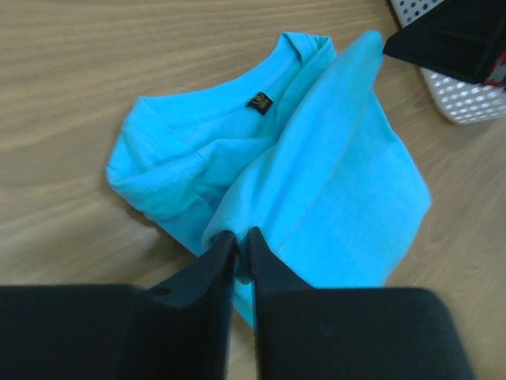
Q1. Tell me whether the turquoise cloth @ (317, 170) is left or right of the end effector.
A1. Right

Q2. How far forward until the jaws are level with the turquoise cloth? [centimeters]
A2. About 6.3 centimetres

